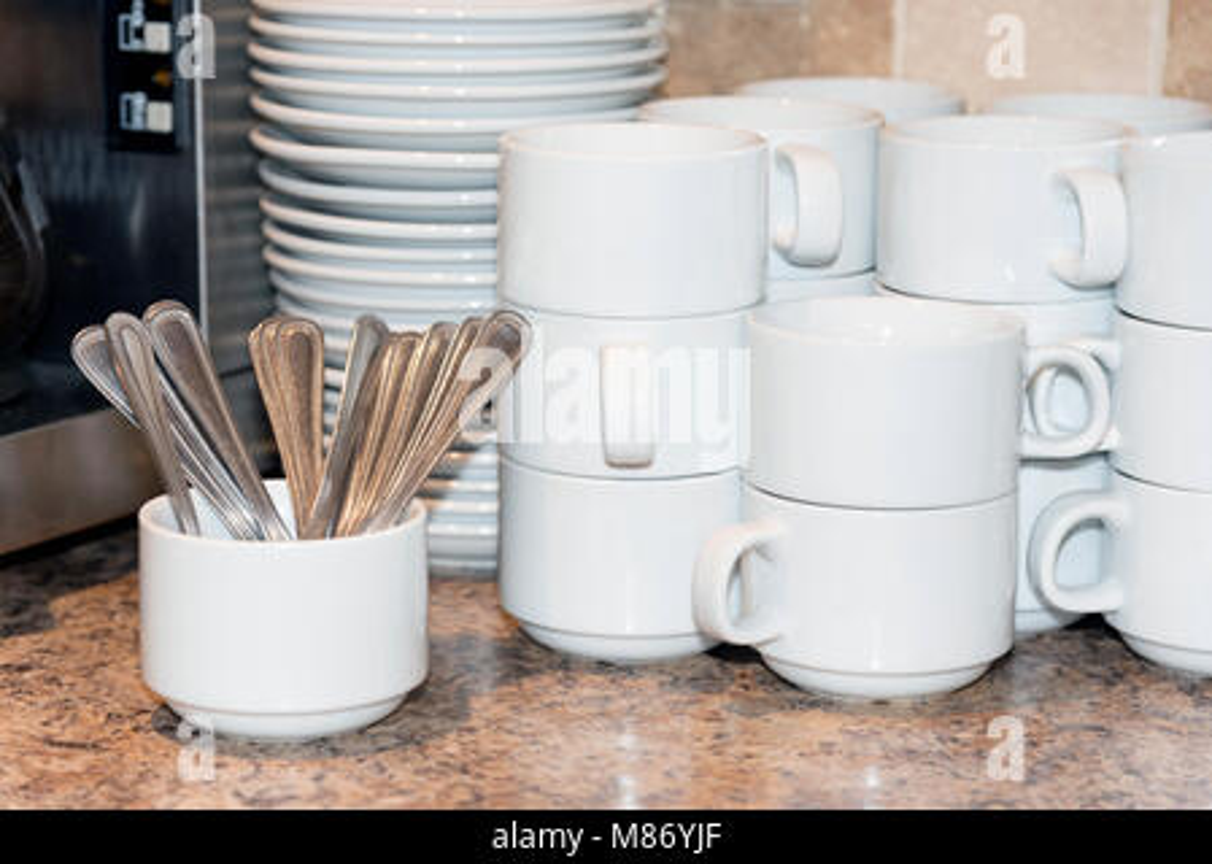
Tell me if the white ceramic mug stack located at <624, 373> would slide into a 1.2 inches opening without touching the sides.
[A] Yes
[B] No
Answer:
B
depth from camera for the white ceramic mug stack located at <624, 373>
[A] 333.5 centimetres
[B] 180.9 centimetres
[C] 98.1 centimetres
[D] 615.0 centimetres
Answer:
C
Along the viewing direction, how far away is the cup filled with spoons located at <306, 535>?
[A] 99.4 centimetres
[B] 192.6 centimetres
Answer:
A
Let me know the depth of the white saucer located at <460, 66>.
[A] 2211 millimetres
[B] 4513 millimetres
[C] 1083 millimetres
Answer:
C
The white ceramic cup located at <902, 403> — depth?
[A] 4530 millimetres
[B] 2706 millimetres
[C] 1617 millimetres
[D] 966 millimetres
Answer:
D
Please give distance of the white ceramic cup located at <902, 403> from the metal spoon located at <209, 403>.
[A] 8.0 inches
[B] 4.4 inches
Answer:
A
